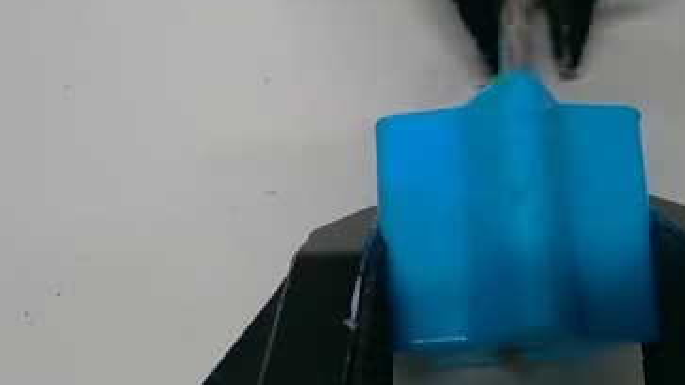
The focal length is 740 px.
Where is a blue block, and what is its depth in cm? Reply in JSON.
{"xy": [516, 227], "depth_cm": 7.7}
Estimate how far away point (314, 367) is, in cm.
6.4
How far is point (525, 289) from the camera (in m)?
0.08
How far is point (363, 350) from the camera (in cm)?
6.7
